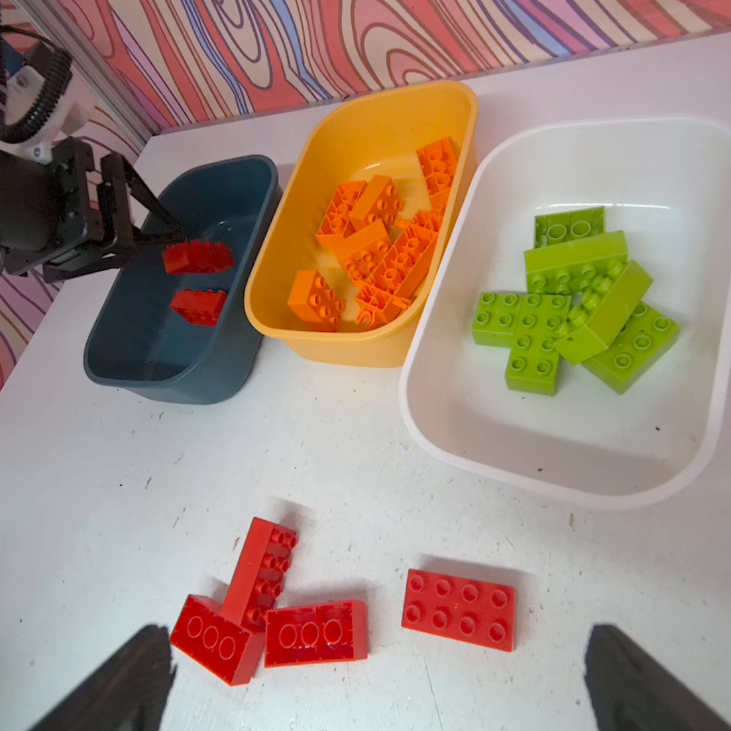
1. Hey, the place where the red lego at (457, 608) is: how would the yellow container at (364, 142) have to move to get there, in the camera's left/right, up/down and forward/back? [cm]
right 5.7 centimetres; down 35.4 centimetres; back 19.0 centimetres
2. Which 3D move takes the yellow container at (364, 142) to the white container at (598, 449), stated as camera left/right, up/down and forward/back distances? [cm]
right 15.0 centimetres; down 27.0 centimetres; back 16.8 centimetres
